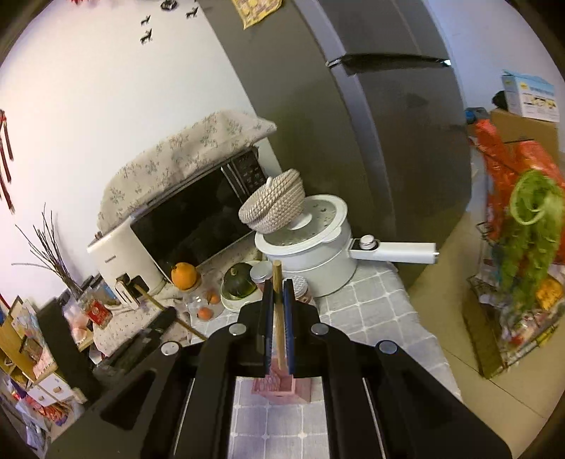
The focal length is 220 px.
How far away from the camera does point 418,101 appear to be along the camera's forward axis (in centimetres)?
46.8

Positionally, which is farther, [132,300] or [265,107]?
[265,107]

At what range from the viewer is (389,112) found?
42.6 centimetres

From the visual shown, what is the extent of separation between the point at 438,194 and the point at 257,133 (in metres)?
0.676

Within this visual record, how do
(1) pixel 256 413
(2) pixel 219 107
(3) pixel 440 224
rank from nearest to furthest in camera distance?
1. (1) pixel 256 413
2. (3) pixel 440 224
3. (2) pixel 219 107

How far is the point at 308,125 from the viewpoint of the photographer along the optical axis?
0.629 metres

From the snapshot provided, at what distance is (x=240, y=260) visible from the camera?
0.746 m

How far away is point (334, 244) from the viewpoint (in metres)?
0.453

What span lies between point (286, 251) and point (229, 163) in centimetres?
34.1

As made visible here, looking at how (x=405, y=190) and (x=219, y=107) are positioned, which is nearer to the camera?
(x=405, y=190)

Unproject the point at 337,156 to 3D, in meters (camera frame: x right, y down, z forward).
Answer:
(0.177, -0.231, 0.604)

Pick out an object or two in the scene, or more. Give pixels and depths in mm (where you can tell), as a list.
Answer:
- white pot (311, 247): 431 mm
- fridge (371, 106): 399 mm
- wire rack (483, 231)
- woven basket (274, 208): 461 mm

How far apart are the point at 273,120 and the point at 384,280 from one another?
708 mm

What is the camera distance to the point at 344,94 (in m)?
0.423

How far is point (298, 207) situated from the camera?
1.594ft

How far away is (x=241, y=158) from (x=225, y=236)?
249 mm

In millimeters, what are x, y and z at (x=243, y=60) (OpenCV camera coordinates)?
(-141, -698, 663)

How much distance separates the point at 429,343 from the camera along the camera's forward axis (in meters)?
0.305
